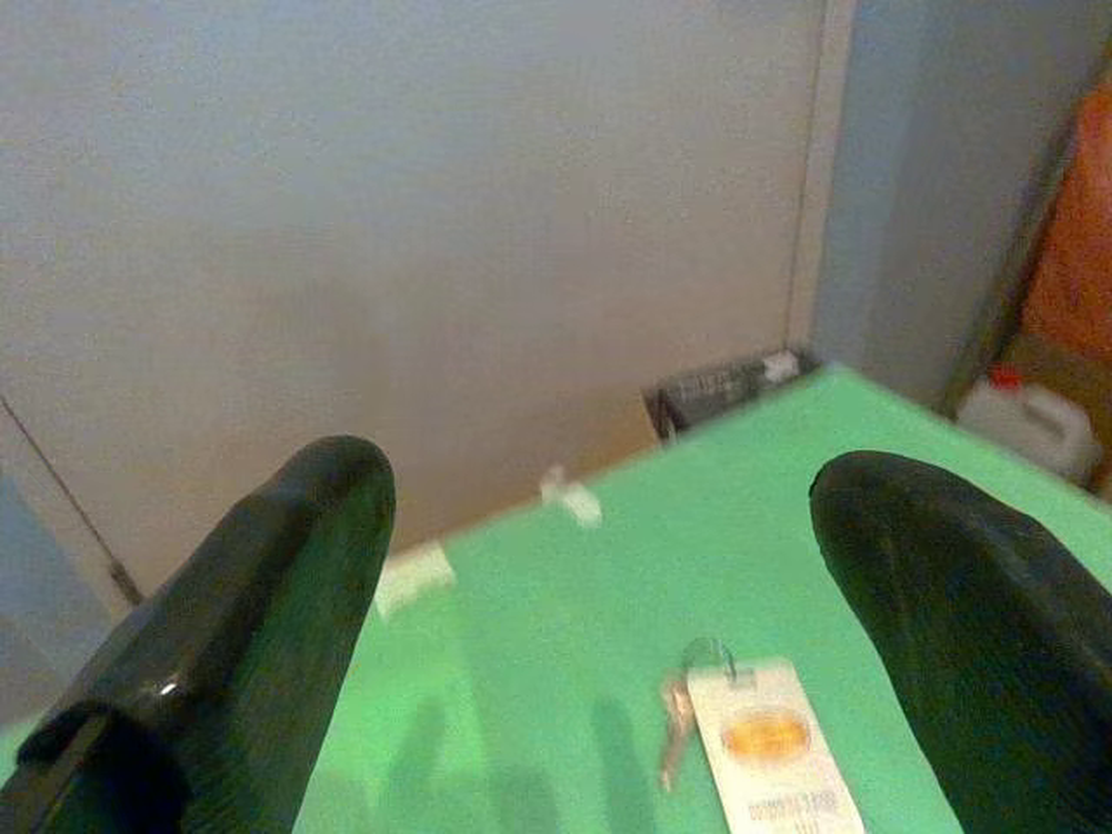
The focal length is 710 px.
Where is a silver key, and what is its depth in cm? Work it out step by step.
Pixel: (673, 694)
Endpoints: (677, 678), (677, 768)
Apparent span = 768 - 678 = 90 px
Real span ≈ 4.2 cm
Distance from the camera = focal length · real span / apparent span = 710 · 4.2 / 90 = 33.1 cm
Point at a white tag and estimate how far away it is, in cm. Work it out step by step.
Pixel: (774, 768)
Endpoints: (713, 772), (823, 738)
Apparent span = √((823 - 713)² + (772 - 738)²) = 115 px
Real span ≈ 5.2 cm
Distance from the camera = focal length · real span / apparent span = 710 · 5.2 / 115 = 32.1 cm
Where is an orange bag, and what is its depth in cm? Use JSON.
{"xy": [1067, 308], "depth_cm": 92.7}
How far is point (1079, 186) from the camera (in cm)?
86.1
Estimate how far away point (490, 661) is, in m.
0.358
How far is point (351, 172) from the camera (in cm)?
67.6
